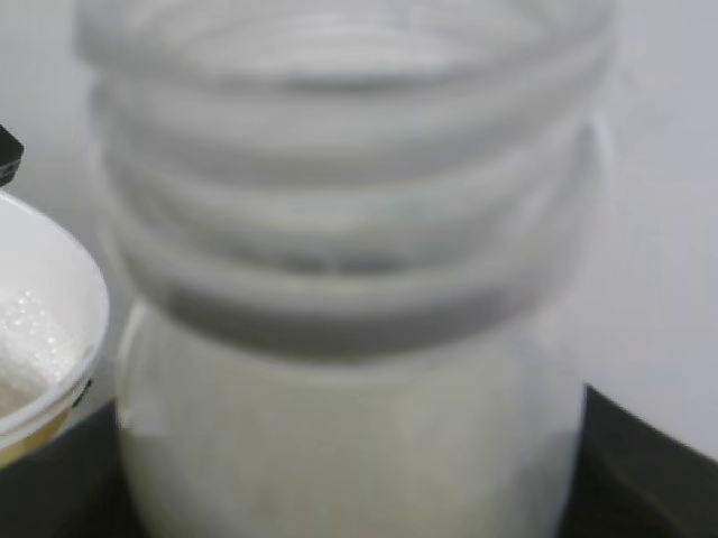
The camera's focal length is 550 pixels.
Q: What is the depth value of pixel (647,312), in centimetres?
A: About 34.3 cm.
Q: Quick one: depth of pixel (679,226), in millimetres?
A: About 329 mm.
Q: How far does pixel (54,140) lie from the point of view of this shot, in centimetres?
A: 34.4 cm or so.
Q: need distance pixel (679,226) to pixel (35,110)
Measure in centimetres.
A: About 40.3 cm, straight-line.
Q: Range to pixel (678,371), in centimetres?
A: 34.0 cm from the camera.
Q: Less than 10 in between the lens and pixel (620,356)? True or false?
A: false
